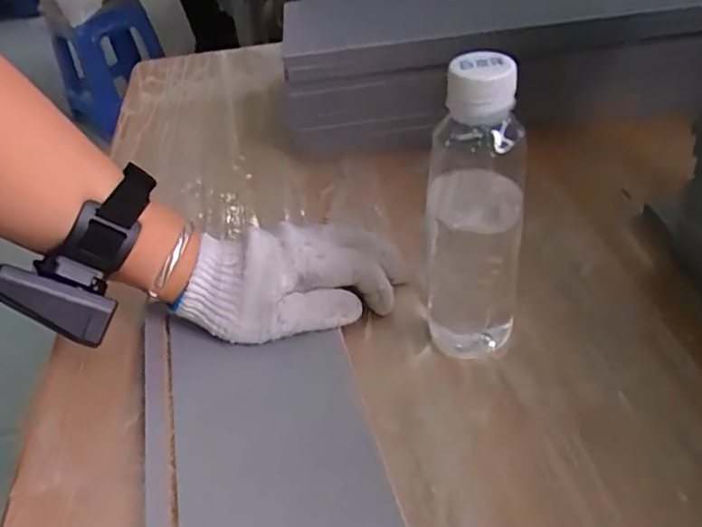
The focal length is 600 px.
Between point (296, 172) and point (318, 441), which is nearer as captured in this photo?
point (318, 441)

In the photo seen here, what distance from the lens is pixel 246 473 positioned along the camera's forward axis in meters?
0.381

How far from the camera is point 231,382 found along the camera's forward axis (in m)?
0.402

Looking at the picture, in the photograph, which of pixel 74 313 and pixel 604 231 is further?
pixel 604 231

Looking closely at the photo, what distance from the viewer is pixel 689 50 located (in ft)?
1.665

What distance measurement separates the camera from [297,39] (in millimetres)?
666

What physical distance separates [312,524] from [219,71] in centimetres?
54.6

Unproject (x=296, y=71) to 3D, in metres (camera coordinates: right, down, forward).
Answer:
(-0.046, -0.159, 0.503)

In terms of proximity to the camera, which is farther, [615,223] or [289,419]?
[615,223]

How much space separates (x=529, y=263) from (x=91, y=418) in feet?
1.028

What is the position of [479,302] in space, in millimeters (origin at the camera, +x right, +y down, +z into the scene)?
(82, 25, 388)

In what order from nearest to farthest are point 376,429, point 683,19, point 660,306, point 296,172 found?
1. point 376,429
2. point 660,306
3. point 683,19
4. point 296,172

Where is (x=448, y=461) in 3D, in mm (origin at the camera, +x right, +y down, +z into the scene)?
(54, 110, 338)

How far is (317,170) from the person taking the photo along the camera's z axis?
0.551 m

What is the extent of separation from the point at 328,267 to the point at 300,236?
0.102 feet

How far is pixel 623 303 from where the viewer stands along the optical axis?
420 mm

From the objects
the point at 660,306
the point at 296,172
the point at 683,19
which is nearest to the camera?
the point at 660,306

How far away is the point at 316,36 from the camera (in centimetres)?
61.9

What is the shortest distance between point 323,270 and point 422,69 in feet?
0.690

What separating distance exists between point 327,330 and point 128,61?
7.735 feet

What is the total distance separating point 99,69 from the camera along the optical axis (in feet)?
8.011

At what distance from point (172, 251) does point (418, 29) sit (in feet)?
0.854

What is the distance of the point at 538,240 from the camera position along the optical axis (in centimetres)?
46.0
